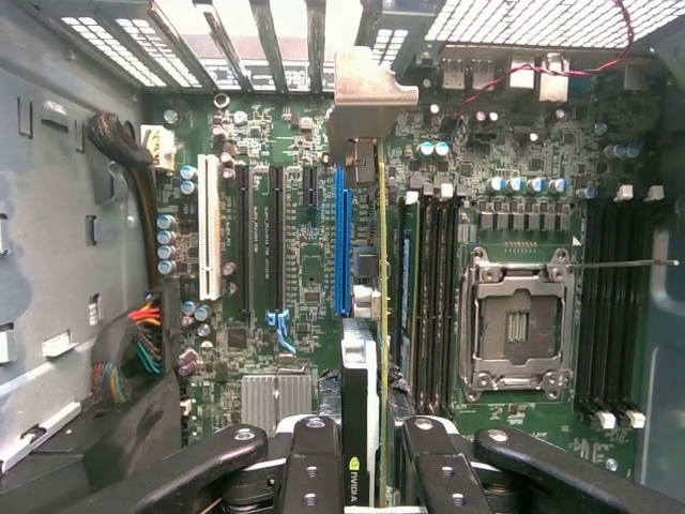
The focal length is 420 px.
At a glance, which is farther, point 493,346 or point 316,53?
point 493,346

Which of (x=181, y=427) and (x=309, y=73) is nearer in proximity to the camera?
(x=309, y=73)

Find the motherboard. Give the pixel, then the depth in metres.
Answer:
(300, 268), 0.268 metres

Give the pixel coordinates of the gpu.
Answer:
(359,406)

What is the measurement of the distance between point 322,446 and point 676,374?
0.892 feet

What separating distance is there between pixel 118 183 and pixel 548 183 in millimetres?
254

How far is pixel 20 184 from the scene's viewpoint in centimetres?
15.4

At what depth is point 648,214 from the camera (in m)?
0.27

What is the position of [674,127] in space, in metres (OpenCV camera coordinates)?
(0.208, -0.084, 0.261)

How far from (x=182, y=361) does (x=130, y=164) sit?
12.3 centimetres

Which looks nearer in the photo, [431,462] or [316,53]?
[431,462]

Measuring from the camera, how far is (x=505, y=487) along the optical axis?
0.309 ft

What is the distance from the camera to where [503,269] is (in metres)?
0.27

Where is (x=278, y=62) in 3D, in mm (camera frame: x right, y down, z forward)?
(-31, -99, 208)

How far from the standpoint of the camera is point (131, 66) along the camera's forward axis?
0.691ft

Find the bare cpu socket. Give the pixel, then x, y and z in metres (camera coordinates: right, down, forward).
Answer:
(517, 321), at (0.116, 0.039, 0.276)

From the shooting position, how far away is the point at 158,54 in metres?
0.19

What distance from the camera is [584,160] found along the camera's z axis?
27.1 cm

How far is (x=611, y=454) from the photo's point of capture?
0.956 feet

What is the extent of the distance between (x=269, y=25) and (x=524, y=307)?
0.730 ft
